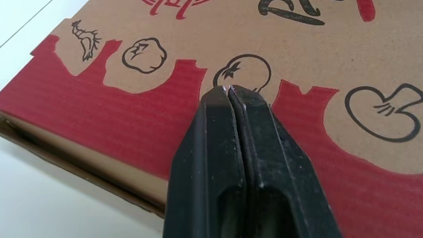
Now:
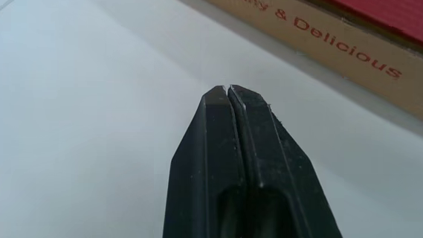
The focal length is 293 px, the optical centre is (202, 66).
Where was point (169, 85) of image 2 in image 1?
out of view
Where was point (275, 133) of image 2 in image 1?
on the gripper
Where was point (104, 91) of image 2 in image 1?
out of view
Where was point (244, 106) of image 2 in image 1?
on the gripper
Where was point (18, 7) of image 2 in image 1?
out of view
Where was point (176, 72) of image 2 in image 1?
out of view
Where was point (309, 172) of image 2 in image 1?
on the gripper
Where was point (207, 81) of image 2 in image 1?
out of view
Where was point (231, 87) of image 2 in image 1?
on the gripper
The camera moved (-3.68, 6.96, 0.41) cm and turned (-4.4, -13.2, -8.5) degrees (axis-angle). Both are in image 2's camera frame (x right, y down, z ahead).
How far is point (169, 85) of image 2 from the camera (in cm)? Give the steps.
In image 1: out of view, so can't triangulate
Depth by eye ~ 15.3 cm
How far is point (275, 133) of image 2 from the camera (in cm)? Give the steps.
In image 1: it moves with the camera, so can't triangulate
Depth by eye ~ 6.8 cm
